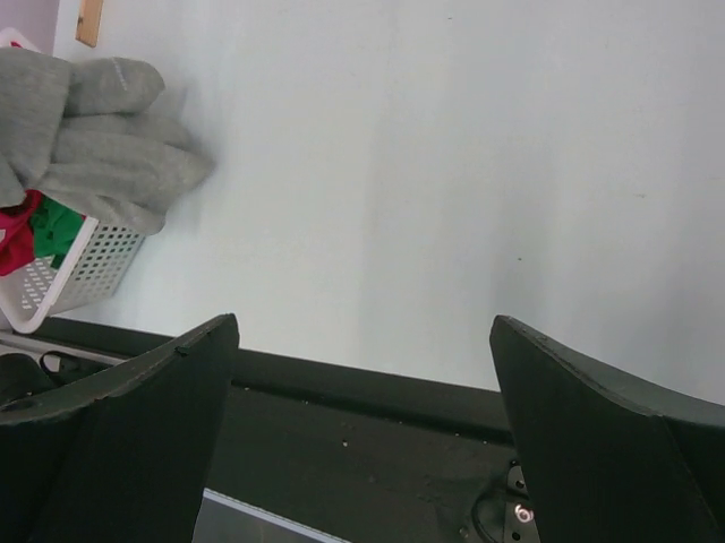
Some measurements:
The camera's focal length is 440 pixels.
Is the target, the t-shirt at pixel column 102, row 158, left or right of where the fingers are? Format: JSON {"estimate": "left"}
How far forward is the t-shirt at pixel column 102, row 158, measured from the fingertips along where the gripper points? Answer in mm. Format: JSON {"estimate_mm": 309}
